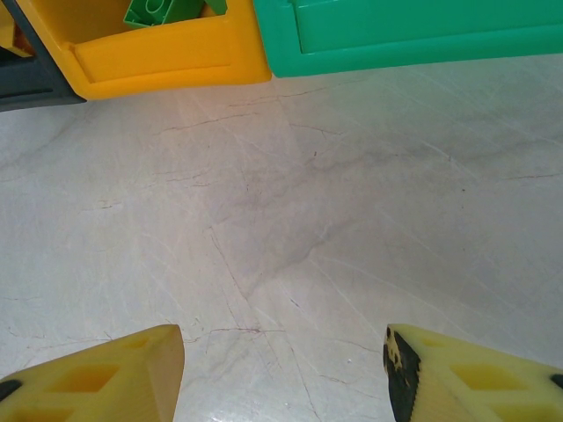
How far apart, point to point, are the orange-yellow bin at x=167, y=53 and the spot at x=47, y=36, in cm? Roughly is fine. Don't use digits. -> six centimetres
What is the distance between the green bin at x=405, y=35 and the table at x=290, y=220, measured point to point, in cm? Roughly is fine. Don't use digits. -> nine centimetres
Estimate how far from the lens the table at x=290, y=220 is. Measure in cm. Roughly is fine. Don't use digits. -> seventeen centimetres
